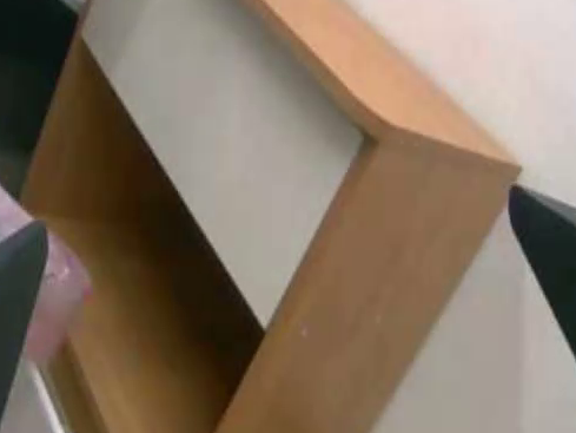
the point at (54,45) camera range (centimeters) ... 80.7
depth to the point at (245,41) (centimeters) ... 49.7
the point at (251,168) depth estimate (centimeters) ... 49.4
